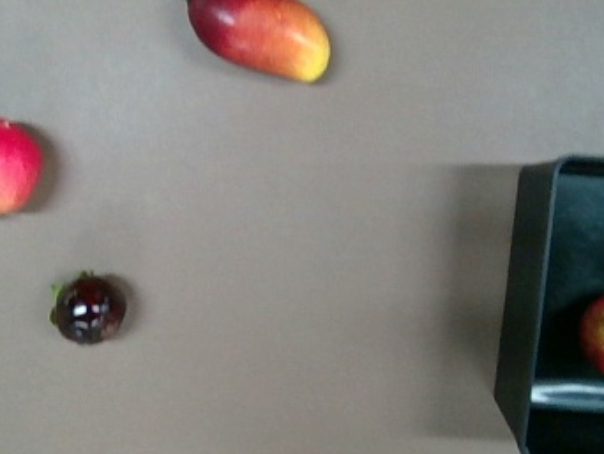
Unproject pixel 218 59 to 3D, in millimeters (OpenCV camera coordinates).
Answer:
(-73, -145, 592)

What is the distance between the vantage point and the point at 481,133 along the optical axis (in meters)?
0.604

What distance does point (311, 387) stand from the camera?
0.628 metres

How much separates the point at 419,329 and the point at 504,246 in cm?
10.6

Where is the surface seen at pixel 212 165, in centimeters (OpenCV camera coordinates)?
(-7.9, -5.4, 60.3)

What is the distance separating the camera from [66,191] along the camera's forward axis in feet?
1.977

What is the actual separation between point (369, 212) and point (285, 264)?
88 mm

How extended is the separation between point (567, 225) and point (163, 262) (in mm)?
362

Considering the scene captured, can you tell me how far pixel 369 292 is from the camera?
619mm

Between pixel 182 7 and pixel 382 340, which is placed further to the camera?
pixel 382 340

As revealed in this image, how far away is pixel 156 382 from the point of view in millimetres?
625

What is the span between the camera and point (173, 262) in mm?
612

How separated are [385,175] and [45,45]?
317mm

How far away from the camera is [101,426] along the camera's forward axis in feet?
2.062

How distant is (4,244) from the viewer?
23.89 inches

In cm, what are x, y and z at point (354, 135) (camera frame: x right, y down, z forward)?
(4.5, -8.0, 60.2)

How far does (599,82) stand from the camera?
60.1 centimetres

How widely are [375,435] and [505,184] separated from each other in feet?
0.847

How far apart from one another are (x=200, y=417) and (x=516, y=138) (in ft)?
1.248

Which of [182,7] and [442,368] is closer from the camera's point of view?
[182,7]
